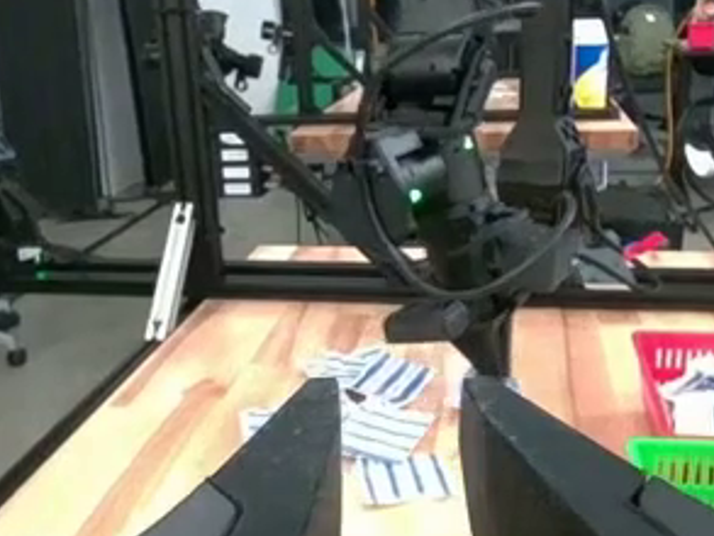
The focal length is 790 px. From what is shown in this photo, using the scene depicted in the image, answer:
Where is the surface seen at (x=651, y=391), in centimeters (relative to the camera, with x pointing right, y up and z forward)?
(19.3, -8.1, 52.2)

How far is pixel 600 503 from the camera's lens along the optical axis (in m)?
0.07

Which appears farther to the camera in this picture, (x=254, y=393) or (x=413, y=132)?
(x=254, y=393)

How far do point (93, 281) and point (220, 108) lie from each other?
0.829ft

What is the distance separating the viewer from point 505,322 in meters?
0.61

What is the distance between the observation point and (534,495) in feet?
0.26

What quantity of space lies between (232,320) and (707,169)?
3.66 meters

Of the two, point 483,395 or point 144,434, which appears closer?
point 483,395

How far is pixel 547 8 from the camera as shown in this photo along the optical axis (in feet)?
2.15

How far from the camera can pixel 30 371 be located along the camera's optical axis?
8.621ft

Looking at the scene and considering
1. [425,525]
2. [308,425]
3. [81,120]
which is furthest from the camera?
[81,120]

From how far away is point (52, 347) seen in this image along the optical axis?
2.82 m

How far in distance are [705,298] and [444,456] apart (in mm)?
365

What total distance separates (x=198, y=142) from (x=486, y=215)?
358mm

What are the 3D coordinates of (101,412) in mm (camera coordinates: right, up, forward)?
(-203, -115, 623)

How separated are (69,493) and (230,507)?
501mm

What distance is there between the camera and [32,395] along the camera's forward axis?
2.47 metres

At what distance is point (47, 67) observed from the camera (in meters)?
3.58

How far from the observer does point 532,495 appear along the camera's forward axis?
0.258ft

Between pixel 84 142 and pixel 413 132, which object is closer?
pixel 413 132

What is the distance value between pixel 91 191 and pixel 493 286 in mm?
3414

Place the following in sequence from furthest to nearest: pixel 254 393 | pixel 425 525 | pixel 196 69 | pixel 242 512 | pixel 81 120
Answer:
pixel 81 120, pixel 196 69, pixel 254 393, pixel 425 525, pixel 242 512

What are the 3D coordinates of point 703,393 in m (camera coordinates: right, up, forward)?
(0.223, -0.081, 0.515)
